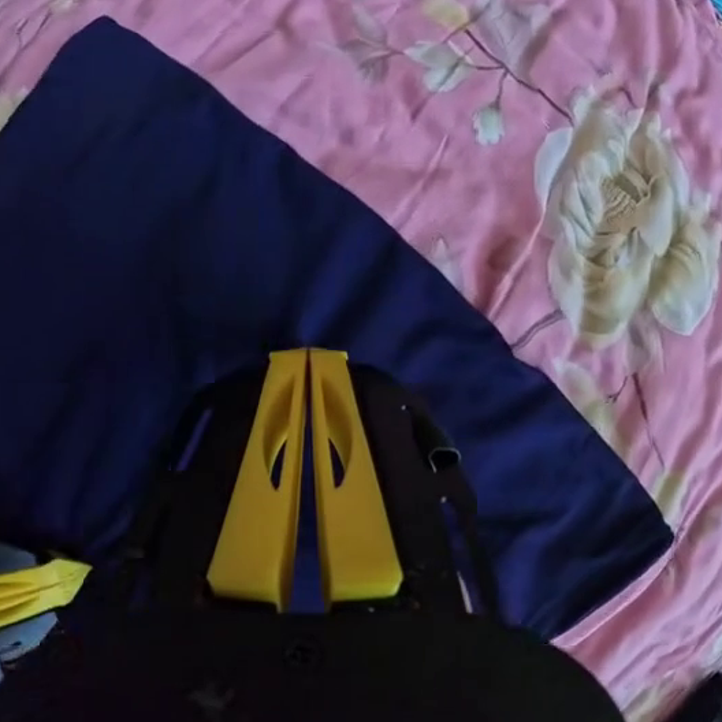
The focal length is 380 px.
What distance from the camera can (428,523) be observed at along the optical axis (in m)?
0.070

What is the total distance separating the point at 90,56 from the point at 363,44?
0.570ft

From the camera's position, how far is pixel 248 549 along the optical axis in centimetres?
6.2

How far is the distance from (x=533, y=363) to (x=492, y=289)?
0.046 metres

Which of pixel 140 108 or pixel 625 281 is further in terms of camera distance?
pixel 625 281

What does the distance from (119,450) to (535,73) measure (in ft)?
1.152

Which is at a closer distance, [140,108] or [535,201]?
[140,108]

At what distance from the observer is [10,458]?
166mm

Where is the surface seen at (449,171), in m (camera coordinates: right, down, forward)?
(0.053, -0.108, 0.204)

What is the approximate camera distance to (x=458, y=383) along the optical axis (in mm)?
189

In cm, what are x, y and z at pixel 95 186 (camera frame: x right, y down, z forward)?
(-14.2, -9.6, 16.2)

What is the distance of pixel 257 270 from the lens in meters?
0.179

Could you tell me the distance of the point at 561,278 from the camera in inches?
8.24

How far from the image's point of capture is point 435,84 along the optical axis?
0.198 metres

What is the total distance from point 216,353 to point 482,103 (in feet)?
0.710

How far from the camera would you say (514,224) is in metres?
0.207

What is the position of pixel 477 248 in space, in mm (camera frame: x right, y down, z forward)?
(66, -61, 204)

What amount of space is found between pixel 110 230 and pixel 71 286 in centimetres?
3.8

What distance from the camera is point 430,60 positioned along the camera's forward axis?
197 mm

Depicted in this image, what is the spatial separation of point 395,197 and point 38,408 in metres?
0.237
